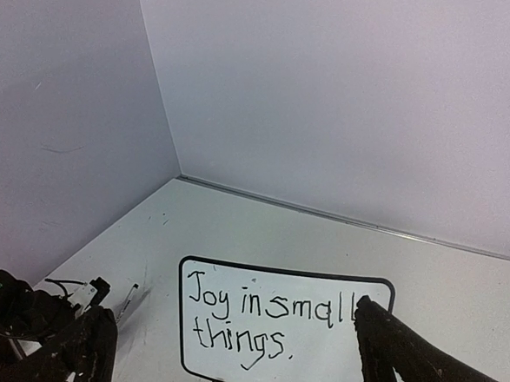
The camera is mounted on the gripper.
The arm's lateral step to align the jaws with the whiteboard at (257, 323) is 33 millimetres to the right.
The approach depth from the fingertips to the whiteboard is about 182 millimetres.
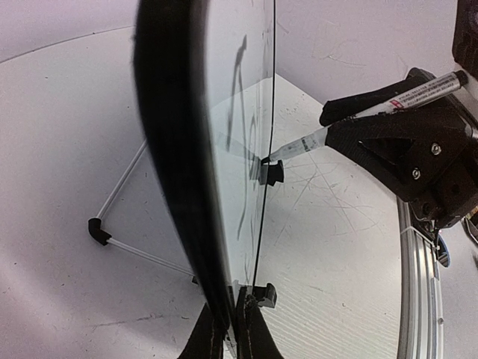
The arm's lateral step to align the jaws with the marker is 114 millimetres to the right.
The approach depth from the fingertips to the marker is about 50 millimetres.
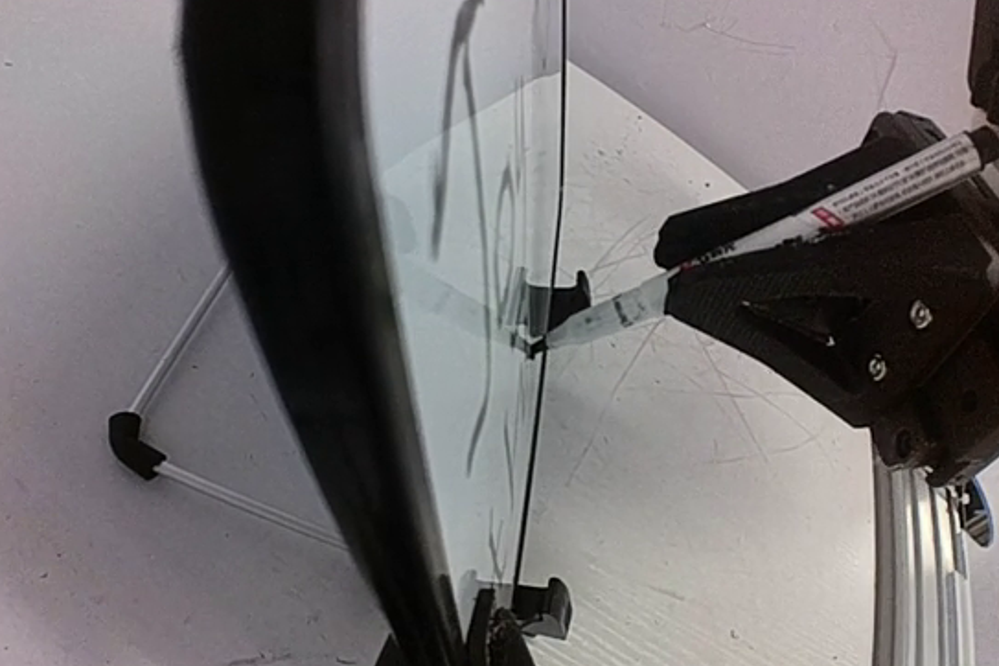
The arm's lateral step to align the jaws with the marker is 120 millimetres to the right.
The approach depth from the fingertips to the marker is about 58 millimetres.
